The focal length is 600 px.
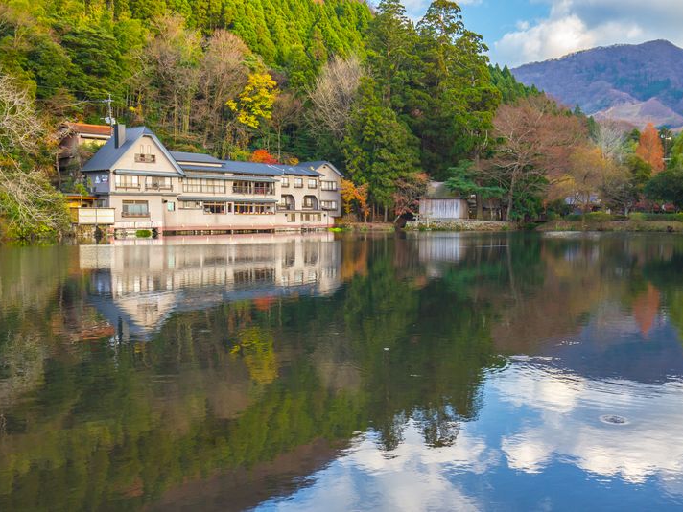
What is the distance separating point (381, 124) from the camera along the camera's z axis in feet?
181

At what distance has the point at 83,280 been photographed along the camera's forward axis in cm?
1657

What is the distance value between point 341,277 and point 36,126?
1812 centimetres

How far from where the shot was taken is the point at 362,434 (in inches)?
228

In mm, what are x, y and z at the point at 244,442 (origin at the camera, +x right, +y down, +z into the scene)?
(-896, 1717, 5571)

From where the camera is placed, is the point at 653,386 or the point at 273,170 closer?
the point at 653,386

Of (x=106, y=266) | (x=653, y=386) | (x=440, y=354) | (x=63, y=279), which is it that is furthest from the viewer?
(x=106, y=266)

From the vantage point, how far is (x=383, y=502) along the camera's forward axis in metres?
4.58

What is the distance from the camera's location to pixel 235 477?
4.94 m

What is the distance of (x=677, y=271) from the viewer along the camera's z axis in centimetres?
1956

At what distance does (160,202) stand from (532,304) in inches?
1486

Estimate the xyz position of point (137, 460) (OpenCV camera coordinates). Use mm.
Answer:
(-1752, 1761, 5208)

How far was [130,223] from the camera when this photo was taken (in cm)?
4392

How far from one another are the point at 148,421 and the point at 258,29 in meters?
75.4

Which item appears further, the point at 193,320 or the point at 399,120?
the point at 399,120

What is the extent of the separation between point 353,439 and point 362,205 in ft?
175

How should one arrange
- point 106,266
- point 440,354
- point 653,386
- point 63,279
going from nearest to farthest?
point 653,386
point 440,354
point 63,279
point 106,266

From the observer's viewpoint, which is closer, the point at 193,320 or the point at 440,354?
the point at 440,354

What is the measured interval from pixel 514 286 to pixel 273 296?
644cm

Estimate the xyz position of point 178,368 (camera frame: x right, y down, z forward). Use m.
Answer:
(-2.12, 1.47, 7.90)

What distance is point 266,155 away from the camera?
60.6 meters

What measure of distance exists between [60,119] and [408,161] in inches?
1171

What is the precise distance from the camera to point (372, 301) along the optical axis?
13.4m
